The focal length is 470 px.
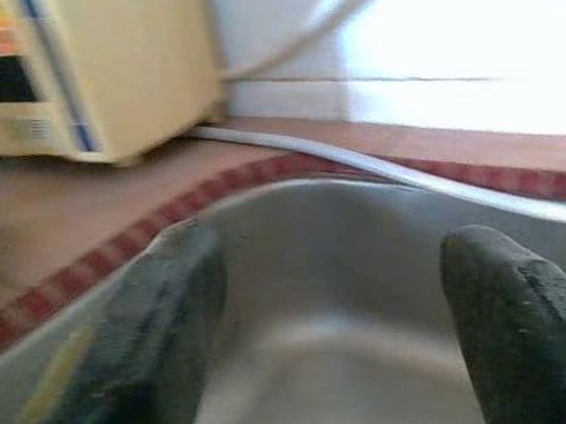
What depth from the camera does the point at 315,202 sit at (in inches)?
13.12

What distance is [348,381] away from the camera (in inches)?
13.38

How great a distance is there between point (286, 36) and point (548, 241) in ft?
0.857

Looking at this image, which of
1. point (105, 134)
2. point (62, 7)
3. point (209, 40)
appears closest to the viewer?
point (62, 7)

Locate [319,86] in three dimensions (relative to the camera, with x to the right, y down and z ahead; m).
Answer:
(0.031, -0.107, 0.396)

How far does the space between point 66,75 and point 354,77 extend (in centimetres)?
21.1

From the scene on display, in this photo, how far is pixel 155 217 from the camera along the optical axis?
298 mm

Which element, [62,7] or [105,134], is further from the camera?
[105,134]

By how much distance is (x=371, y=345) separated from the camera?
1.144ft

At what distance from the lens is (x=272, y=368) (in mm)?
357

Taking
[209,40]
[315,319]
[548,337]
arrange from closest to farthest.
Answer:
[548,337]
[315,319]
[209,40]

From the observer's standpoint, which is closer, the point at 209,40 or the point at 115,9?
the point at 115,9

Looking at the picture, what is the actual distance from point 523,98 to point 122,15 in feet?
0.925

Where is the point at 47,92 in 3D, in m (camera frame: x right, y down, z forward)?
(-0.159, -0.080, 0.319)

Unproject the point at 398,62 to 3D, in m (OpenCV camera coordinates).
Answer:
(0.088, -0.115, 0.351)

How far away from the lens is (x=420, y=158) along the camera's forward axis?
0.312 m

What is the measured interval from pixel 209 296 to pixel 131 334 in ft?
0.074

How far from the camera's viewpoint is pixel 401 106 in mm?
365

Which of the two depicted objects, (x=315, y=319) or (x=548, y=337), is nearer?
(x=548, y=337)

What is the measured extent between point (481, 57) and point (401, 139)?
3.09 inches

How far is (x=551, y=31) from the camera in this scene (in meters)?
0.288

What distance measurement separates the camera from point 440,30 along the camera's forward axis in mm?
324

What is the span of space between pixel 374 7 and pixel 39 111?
0.829 ft
